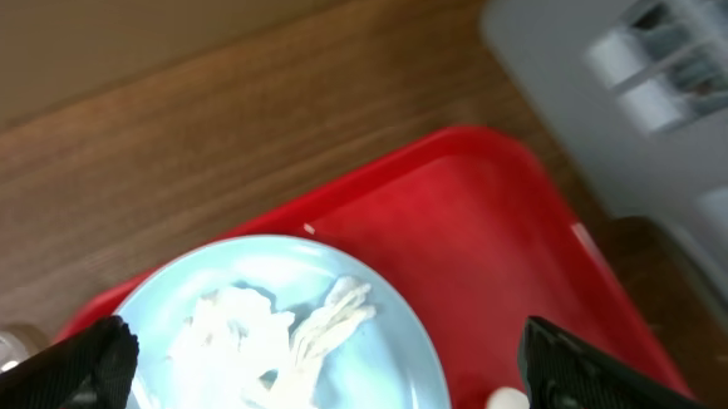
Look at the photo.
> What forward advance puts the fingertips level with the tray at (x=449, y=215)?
about 14.2 centimeters
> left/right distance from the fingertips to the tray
right 7.4 centimeters
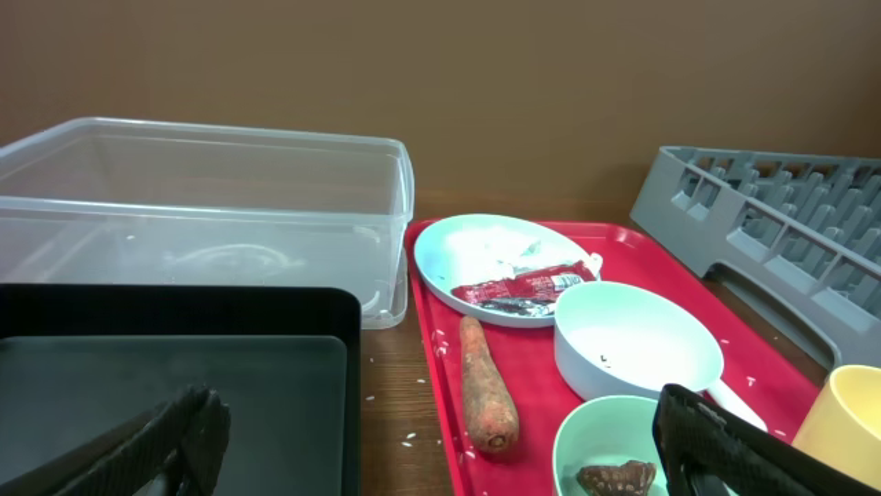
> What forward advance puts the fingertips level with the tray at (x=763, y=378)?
about 21.1 centimeters
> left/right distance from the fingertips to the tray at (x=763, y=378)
right 26.6 centimeters
